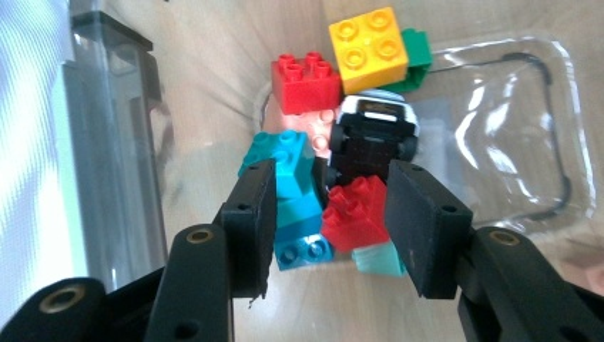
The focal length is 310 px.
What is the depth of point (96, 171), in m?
0.101
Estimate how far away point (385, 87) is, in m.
0.186
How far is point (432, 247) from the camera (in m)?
0.074
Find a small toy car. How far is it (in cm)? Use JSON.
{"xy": [373, 134], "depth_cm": 15.2}
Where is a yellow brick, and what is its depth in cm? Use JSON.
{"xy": [368, 39], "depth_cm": 14.8}
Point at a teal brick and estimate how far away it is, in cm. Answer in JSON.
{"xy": [285, 177], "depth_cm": 15.4}
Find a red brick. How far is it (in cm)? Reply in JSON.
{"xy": [305, 81], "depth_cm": 15.8}
